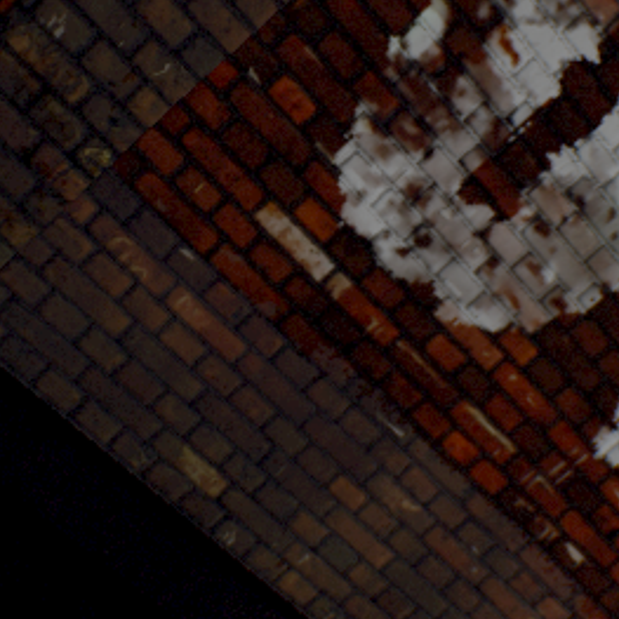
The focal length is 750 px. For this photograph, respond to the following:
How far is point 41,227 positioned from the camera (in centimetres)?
188

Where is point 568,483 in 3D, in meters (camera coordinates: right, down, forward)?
(0.87, 0.57, 2.82)

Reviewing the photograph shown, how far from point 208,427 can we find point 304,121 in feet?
3.31

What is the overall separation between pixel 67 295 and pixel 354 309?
868 millimetres

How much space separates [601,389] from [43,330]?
182cm

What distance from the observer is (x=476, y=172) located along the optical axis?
2.27 m

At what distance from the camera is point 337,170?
2.18 m

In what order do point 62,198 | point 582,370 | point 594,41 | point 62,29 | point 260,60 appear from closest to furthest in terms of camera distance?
point 62,29 → point 62,198 → point 260,60 → point 594,41 → point 582,370

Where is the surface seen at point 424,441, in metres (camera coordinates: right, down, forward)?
(0.36, 0.41, 2.63)

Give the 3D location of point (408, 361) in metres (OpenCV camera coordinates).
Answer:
(0.30, 0.15, 2.49)

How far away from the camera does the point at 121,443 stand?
240 centimetres

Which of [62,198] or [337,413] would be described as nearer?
[62,198]

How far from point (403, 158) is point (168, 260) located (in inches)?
29.6

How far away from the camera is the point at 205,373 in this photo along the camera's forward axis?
236 centimetres

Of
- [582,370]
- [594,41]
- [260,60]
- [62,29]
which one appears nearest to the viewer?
[62,29]

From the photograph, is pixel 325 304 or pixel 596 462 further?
pixel 596 462

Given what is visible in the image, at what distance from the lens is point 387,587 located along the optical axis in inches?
112

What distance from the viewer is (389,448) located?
2609mm

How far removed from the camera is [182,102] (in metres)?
2.00

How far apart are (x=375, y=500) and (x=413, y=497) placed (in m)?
0.13

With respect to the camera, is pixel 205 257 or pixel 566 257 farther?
pixel 566 257

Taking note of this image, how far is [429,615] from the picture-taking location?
115 inches

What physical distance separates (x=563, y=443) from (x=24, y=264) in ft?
6.12
